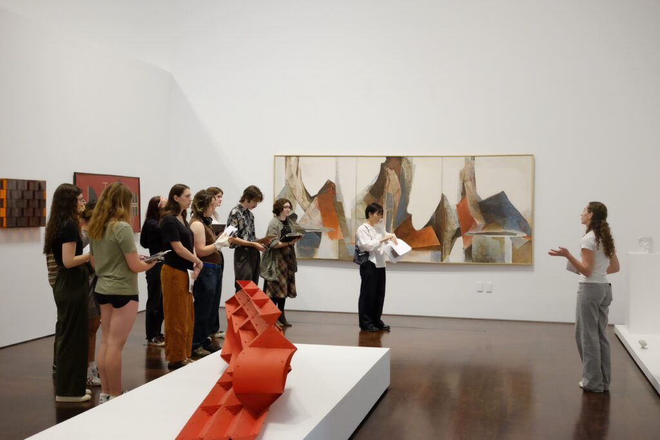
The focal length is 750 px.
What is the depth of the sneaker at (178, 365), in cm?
714.0
